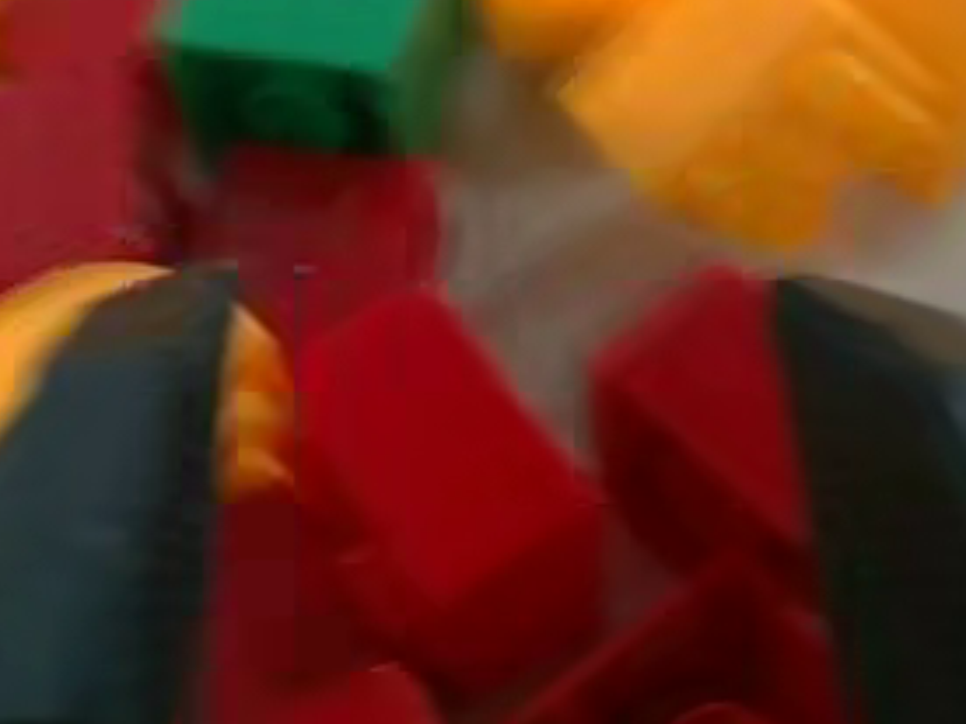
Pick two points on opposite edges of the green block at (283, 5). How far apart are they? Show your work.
Real size ≈ 3.5 cm
Edges: (177, 2), (460, 10)
Apparent size = √((460 - 177)² + (10 - 2)²) = 283 px
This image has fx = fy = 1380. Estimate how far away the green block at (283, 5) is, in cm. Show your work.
Depth = focal length × real size / apparent size = 1380 × 3.5 / 283 = 17.1 cm
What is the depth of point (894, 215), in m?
0.17
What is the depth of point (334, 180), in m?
0.16
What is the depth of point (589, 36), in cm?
17.6
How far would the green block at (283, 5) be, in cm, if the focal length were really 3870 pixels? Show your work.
Depth = focal length × real size / apparent size = 3870 × 3.5 / 283 = 47.9 cm
